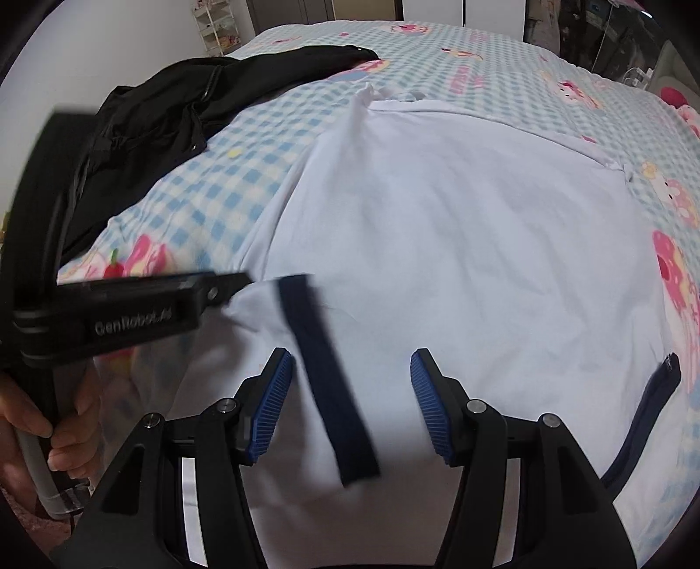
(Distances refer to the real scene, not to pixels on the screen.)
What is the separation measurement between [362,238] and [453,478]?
0.14 metres

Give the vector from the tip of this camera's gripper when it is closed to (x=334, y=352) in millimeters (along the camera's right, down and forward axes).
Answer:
(-7, -3, 1)

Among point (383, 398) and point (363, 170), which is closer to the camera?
point (383, 398)

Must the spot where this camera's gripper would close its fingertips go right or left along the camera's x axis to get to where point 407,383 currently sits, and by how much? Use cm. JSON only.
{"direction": "right", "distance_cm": 2.8}

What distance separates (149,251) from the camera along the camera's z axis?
18.2cm

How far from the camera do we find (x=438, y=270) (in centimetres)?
14.7

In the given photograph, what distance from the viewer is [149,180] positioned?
259mm

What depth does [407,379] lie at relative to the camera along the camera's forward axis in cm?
12.1

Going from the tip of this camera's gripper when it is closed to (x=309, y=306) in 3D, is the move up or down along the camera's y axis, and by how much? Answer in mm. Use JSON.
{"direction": "up", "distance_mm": 26}

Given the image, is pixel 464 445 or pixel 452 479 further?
pixel 452 479

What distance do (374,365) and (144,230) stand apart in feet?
0.79

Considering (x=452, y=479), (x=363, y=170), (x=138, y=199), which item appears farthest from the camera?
(x=138, y=199)

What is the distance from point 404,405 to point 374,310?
5.2 cm

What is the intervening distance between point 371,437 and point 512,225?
0.532ft

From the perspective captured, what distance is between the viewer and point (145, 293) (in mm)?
79

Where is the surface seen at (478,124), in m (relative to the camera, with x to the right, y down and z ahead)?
(0.152, -0.185, 0.244)

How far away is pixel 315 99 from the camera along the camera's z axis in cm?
31.1

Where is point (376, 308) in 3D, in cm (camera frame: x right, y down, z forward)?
(1.6, 1.2, 14.4)

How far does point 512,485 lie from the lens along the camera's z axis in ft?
0.26

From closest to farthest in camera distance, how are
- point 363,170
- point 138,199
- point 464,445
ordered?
point 464,445 < point 363,170 < point 138,199

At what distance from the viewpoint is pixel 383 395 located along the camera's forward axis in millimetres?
117

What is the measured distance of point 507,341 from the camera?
0.411 ft

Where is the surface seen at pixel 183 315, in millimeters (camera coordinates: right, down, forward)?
(-66, 12, 94)

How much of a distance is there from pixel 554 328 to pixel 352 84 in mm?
417

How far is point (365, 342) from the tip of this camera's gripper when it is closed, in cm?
1.2

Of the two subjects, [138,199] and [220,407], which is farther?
[138,199]

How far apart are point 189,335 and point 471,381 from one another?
164 mm
